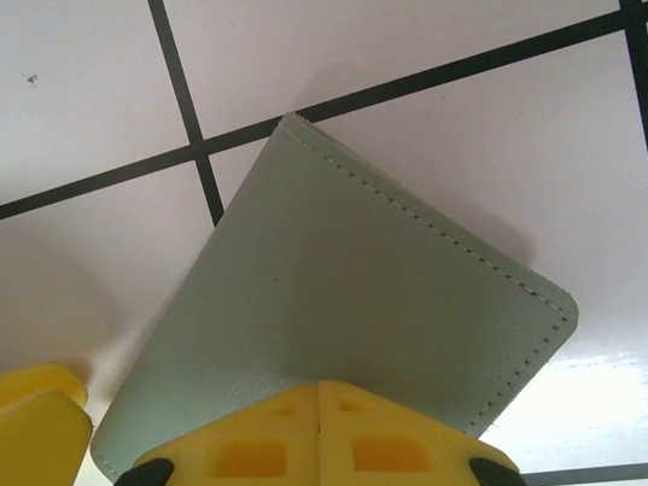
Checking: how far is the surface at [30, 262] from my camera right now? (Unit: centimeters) About 13.7 centimeters.
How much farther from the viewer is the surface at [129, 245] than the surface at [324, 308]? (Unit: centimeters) About 2.7 centimeters.
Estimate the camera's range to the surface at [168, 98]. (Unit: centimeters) About 11.9 centimeters.
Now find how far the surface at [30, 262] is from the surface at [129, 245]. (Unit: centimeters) About 3.4 centimeters.
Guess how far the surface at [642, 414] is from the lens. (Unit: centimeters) About 11.2 centimeters.
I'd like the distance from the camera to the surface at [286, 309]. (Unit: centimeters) About 10.5 centimeters.
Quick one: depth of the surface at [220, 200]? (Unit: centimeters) About 12.2 centimeters.
